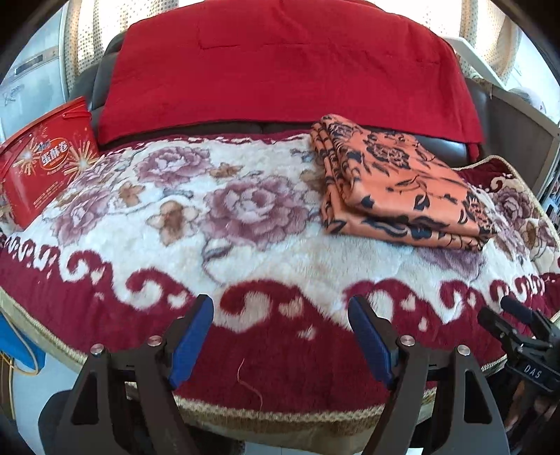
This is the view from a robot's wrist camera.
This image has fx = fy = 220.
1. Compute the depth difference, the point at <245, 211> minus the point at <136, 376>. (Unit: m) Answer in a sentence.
Seen from the camera, the point at <245, 211> lies further off than the point at <136, 376> by about 0.200 m.
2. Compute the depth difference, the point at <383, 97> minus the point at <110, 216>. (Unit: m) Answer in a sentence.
Seen from the camera, the point at <383, 97> lies further off than the point at <110, 216> by about 0.199 m.
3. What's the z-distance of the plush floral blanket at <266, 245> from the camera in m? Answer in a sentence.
From the viewpoint of this photo, the plush floral blanket at <266, 245> is 0.214 m away.
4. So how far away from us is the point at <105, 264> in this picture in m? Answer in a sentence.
From the lens, the point at <105, 264> is about 0.175 m away.
